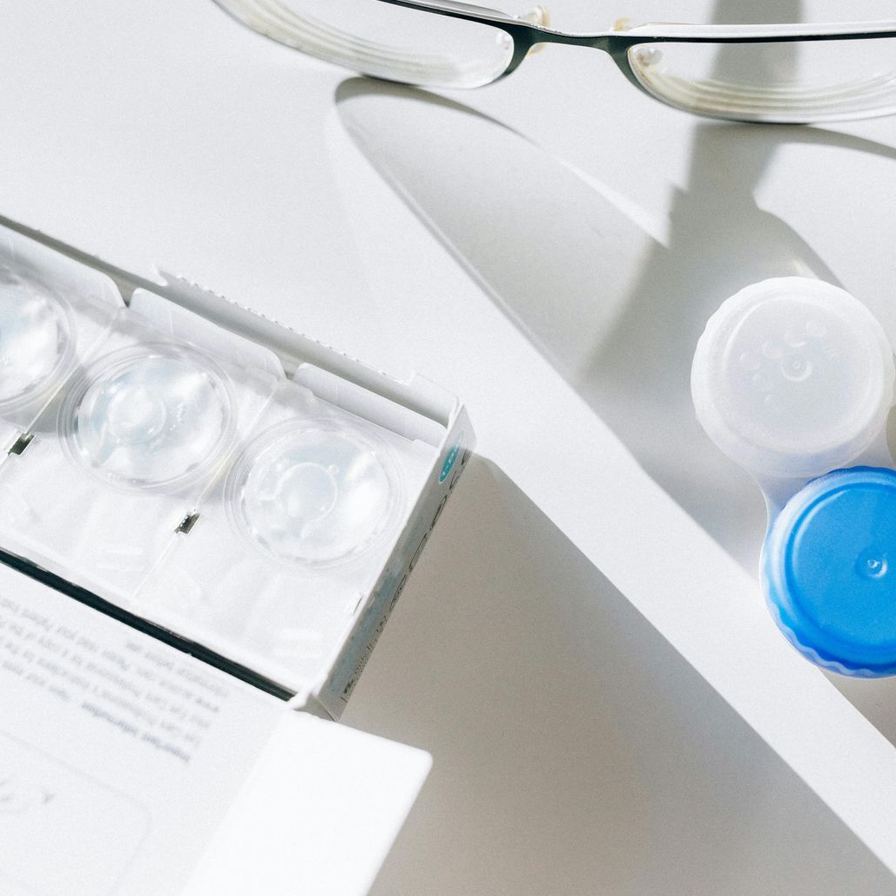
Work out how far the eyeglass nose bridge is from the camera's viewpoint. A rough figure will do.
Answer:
The camera is 24 cm from the eyeglass nose bridge.
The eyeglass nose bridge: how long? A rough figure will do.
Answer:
It's 2 cm long.
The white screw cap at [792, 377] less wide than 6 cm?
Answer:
Yes
